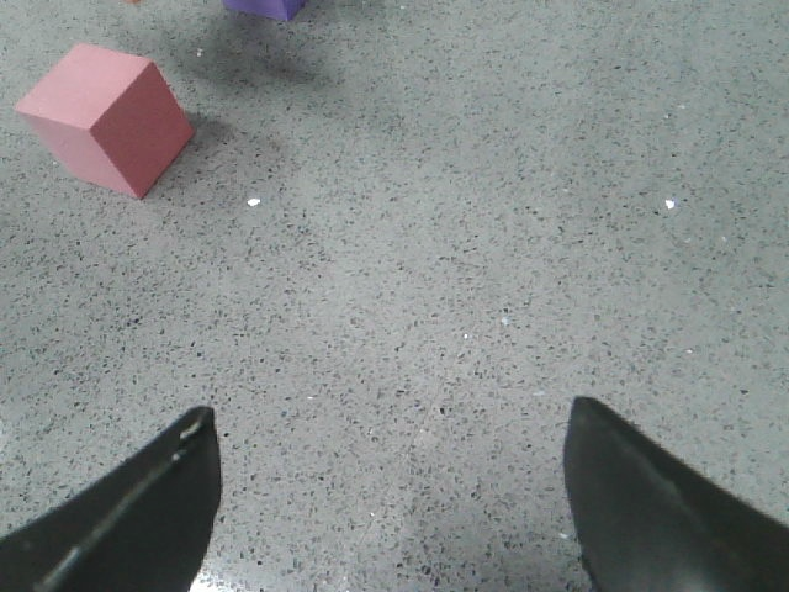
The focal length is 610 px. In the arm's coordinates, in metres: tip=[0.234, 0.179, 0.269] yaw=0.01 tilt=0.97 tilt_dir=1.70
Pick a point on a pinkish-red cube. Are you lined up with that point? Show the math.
Pinkish-red cube: at (105, 111)
Spot straight below the gripper: (471, 580)
Offset right in the image ≈ -0.175 m
Offset up in the image ≈ 0.228 m
Image right, in the arm's axes = (cos(yaw), sin(yaw)) = (cos(0.01), sin(0.01)) = (1.000, 0.010)
Image up, in the arm's axes = (-sin(yaw), cos(yaw)) = (-0.010, 1.000)
Move = offset right × image right + offset up × image up = -0.175 × (1.000, 0.010) + 0.228 × (-0.010, 1.000) = (-0.177, 0.226) m
New position = tip + move = (0.234, 0.179) + (-0.177, 0.226) = (0.057, 0.405) m
Length of the move = √((-0.177)² + 0.226²) = 0.287 m
Lined up (within 0.02 m)? 0.287 ≥ 0.02, so no
